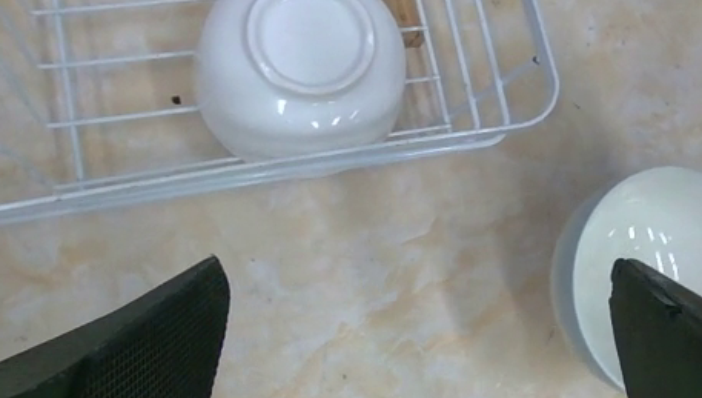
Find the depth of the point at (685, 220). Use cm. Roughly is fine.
32 centimetres
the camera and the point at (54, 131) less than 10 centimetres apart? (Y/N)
N
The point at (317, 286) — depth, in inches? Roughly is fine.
14 inches
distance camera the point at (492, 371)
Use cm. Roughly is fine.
37 centimetres
